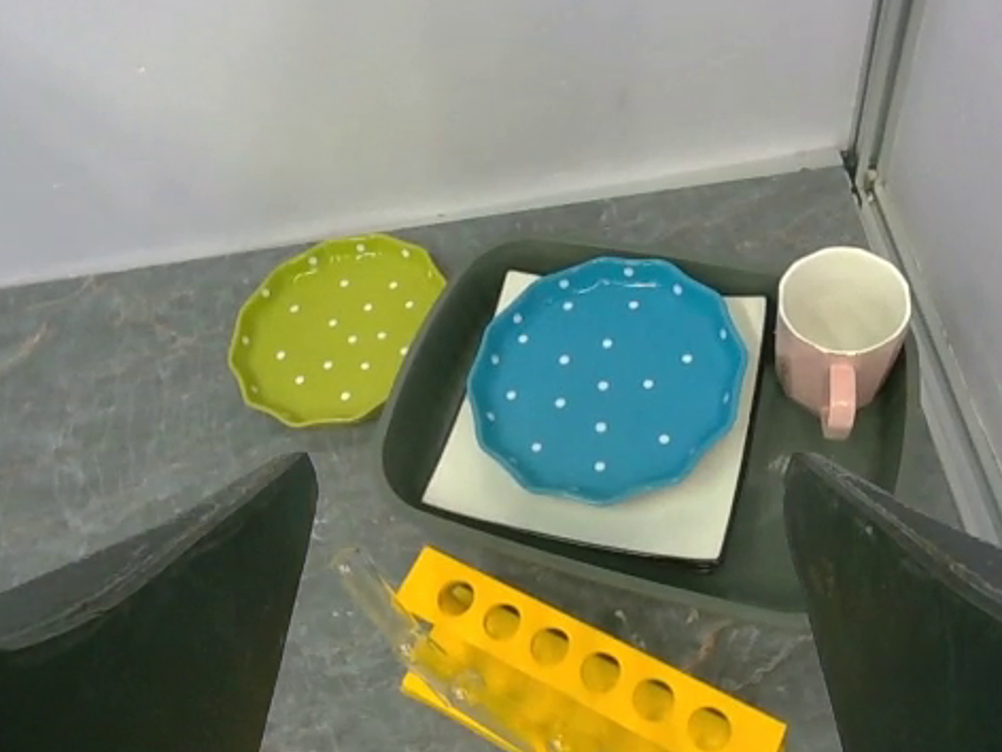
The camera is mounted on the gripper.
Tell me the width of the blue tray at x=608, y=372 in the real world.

Somewhere near 19.4 cm.

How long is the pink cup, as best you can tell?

Looks like 12.7 cm.

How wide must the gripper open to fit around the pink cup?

It measures about 7.5 cm.

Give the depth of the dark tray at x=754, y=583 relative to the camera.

Around 55.0 cm.

